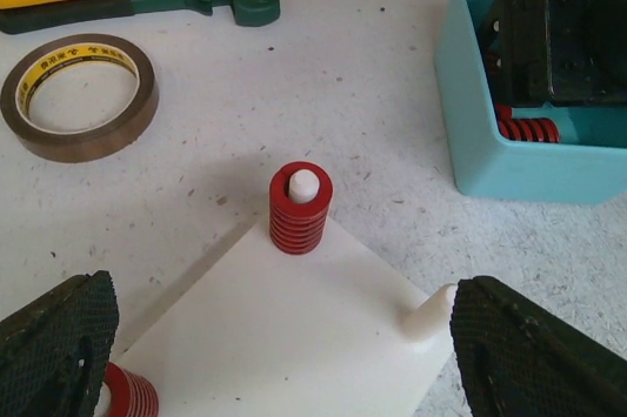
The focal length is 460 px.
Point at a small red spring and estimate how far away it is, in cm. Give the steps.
Location: (300, 209)
Edges: (269, 207), (328, 207)
Span in the image = 328 - 269 = 59 px
Real span: about 2.8 cm
Depth = focal length * real span / span in the image = 460 * 2.8 / 59 = 21.8 cm
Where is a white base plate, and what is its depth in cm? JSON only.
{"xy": [255, 301], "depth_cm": 24.5}
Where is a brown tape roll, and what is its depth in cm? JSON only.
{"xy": [79, 95], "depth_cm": 32.4}
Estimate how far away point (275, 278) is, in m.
0.25
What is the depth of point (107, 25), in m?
0.36
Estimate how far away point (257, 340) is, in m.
0.23
